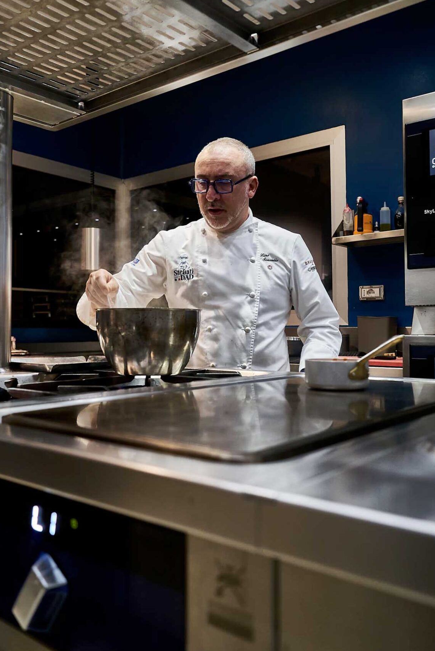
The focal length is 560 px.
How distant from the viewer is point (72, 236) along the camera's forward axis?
16.0 feet

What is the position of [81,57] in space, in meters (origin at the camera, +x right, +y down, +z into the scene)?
(-0.34, -0.68, 1.39)

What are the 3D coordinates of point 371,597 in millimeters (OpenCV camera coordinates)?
(93, 164, 341)

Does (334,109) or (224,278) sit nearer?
(224,278)

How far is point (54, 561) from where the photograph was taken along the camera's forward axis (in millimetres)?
545

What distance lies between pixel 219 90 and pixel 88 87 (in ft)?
9.98

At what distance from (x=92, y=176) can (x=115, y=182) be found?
278 millimetres

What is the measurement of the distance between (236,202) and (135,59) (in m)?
0.82

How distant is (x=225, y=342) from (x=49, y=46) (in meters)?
1.09

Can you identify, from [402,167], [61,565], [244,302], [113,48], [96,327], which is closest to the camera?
[61,565]

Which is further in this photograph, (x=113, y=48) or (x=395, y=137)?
(x=395, y=137)

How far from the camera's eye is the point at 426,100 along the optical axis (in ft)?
8.58

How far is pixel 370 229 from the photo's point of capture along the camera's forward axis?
3354mm

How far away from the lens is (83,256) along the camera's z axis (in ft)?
13.9

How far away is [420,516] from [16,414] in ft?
1.67

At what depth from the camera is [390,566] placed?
32 centimetres

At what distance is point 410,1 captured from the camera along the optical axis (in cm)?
109

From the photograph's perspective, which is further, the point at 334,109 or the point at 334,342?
the point at 334,109

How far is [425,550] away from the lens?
31cm

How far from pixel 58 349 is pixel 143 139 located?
2.04 meters

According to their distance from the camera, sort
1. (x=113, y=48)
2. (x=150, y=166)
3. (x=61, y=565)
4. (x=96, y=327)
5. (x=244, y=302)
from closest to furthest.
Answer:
1. (x=61, y=565)
2. (x=96, y=327)
3. (x=113, y=48)
4. (x=244, y=302)
5. (x=150, y=166)

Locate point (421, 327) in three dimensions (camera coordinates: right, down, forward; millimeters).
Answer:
(954, 11, 2625)

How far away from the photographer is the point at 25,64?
1467 millimetres
